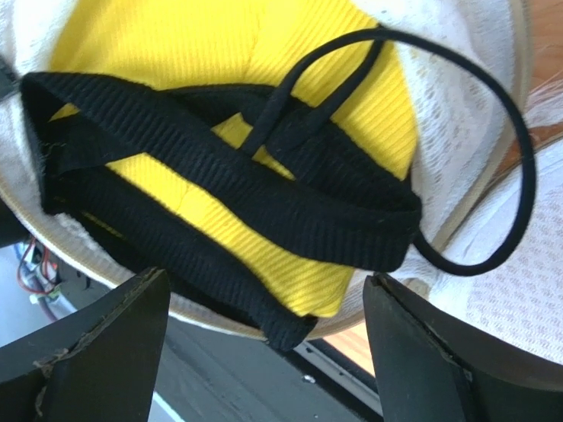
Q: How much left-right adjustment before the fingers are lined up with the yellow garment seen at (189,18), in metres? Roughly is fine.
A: Left: 0.02 metres.
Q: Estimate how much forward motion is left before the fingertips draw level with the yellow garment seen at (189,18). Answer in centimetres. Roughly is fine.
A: Approximately 6 centimetres.
